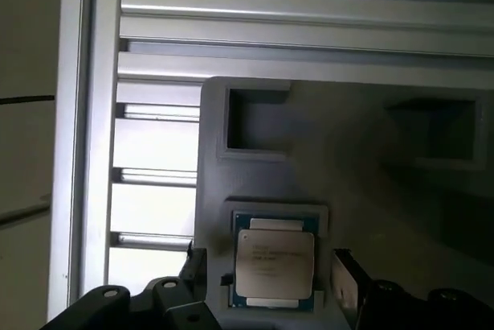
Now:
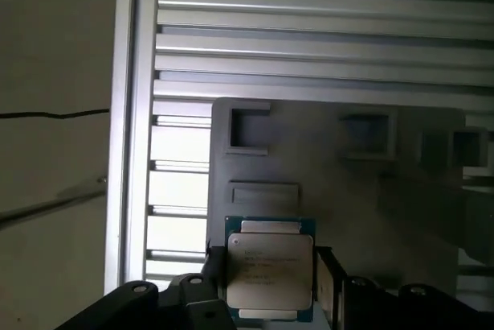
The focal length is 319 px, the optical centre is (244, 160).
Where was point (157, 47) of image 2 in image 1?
[124, 5]
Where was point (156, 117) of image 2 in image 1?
[122, 106]
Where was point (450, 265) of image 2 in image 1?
out of view
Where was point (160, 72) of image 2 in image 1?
[128, 41]
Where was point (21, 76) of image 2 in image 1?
[4, 71]
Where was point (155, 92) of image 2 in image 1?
[120, 71]
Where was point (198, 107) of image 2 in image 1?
[181, 92]
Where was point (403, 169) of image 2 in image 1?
[479, 182]
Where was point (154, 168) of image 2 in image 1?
[120, 179]
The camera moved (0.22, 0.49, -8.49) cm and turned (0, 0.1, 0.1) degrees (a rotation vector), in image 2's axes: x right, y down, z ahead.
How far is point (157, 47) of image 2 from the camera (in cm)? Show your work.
Match in image 1: (124, 5)
Lens distortion: small
With the camera's turn undone = (124, 5) rotated by (0, -0.1, -0.1) degrees = (123, 5)
Parallax in y = 5 - 47 = -42 px
Pixels from centre = 5 - 160 = -155 px
Depth = (focal length * move down - pixels from centre * move ahead) / parallax = (319 * 0.49 - (-155) * (-8.49)) / (-42) = (156.31 - 1315.95) / (-42) = -1159.64 / (-42) = 27.6 cm
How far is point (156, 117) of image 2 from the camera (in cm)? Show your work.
Match in image 1: (122, 106)
Lens distortion: small
With the camera's turn undone = (122, 106) rotated by (0, -0.1, -0.1) degrees = (121, 106)
Parallax in x = 121 - 156 = -35 px
Pixels from centre = 121 - 244 = -123 px
Depth = (focal length * move right - pixels from centre * move ahead) / parallax = (319 * 0.22 - (-123) * (-8.49)) / (-35) = (70.18 - 1044.27) / (-35) = -974.09 / (-35) = 27.8 cm
